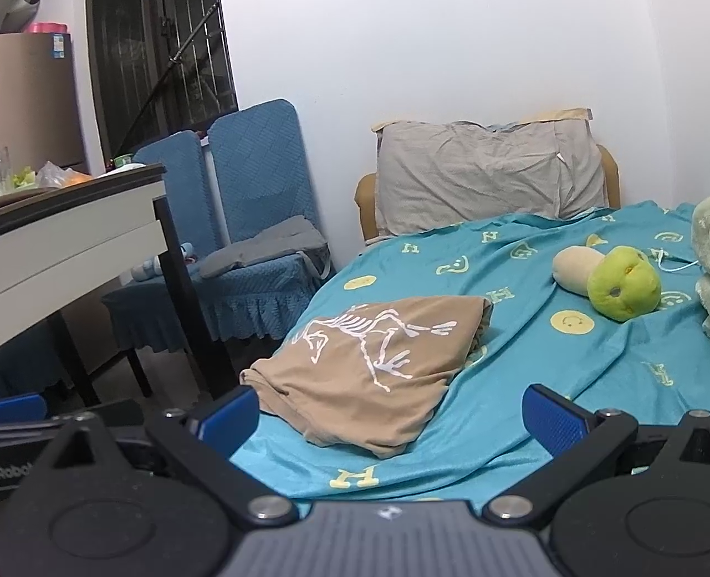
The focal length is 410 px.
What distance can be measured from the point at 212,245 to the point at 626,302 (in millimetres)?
1442

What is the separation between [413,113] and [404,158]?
237 millimetres

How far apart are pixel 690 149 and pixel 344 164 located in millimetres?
1179

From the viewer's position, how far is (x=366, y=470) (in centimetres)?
34.3

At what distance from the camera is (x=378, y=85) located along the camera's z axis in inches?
50.03

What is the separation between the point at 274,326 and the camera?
121.9cm

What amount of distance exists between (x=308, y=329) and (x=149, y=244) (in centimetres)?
49.3

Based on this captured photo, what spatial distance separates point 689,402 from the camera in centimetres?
33.3

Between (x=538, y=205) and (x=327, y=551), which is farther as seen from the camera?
(x=538, y=205)

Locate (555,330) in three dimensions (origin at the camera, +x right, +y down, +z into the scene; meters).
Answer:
(0.273, 0.057, 0.518)

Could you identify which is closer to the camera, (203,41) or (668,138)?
(668,138)

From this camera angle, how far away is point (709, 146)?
2.617ft

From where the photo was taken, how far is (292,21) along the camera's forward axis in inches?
49.86

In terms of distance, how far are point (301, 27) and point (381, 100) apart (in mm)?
420

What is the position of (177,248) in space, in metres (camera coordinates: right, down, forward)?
(-0.418, -0.093, 0.903)

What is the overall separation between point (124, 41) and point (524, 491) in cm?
234.6

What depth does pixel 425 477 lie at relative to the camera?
0.324 m

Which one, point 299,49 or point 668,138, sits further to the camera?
point 299,49

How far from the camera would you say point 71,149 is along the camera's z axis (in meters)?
1.642

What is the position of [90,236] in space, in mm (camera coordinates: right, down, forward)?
(-502, -97, 659)

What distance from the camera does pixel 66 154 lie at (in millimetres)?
1609

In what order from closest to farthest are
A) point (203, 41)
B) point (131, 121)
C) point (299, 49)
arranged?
point (299, 49) < point (203, 41) < point (131, 121)

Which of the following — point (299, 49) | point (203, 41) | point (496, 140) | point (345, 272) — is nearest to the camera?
point (345, 272)
